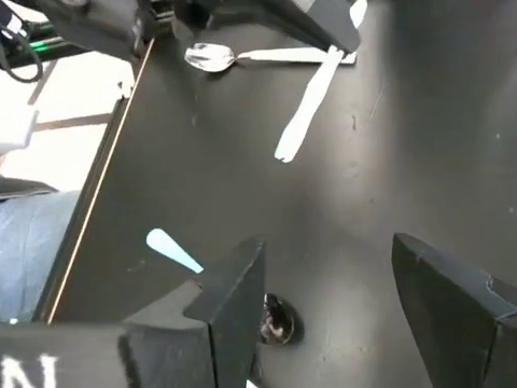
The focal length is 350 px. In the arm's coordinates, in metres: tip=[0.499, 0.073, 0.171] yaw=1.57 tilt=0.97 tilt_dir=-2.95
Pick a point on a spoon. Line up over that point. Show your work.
Spoon: pixel (212, 57)
Going straight down, the gripper lands at: (385, 342)
Offset right in the image ~ -0.158 m
Offset up in the image ~ 0.314 m
Image right, in the arm's axes = (cos(yaw), sin(yaw)) = (cos(1.57), sin(1.57)) = (0.001, 1.000)
Image up, in the arm's axes = (-sin(yaw), cos(yaw)) = (-1.000, 0.001)
Move = offset right * image right + offset up * image up = -0.158 * (0.001, 1.000) + 0.314 * (-1.000, 0.001) = (-0.314, -0.158) m
Goal = tip + move = (0.499, 0.073) + (-0.314, -0.158) = (0.185, -0.085) m
Length of the move = sqrt((-0.314)**2 + (-0.158)**2) = 0.352 m
Lined up before the move (within 0.02 m)? 0.352 >= 0.02, so no
